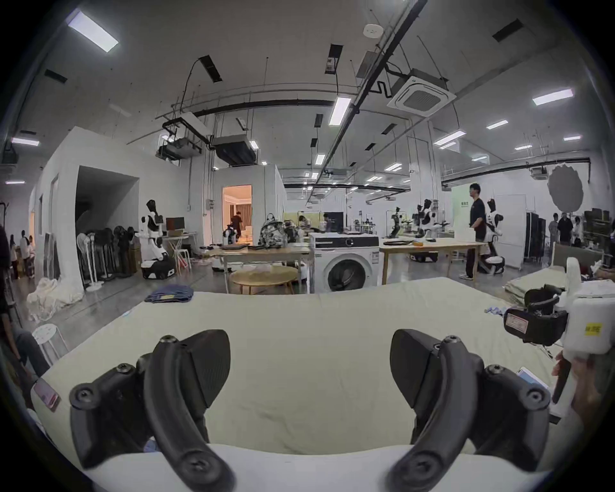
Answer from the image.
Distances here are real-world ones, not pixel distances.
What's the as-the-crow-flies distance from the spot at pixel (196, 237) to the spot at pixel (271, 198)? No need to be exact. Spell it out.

Two hundred ninety-one centimetres.

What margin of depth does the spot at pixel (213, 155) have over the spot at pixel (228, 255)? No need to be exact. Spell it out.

Four hundred six centimetres.

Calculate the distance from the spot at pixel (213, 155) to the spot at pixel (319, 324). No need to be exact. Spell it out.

Seven hundred one centimetres.

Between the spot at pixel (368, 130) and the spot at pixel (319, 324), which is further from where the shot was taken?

The spot at pixel (368, 130).

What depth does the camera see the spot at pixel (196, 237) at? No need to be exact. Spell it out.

Five hundred thirty-three centimetres.

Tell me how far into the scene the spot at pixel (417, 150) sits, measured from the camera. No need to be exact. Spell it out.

Five hundred fifty centimetres.

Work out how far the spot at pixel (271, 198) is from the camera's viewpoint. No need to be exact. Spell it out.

Six hundred twenty centimetres.

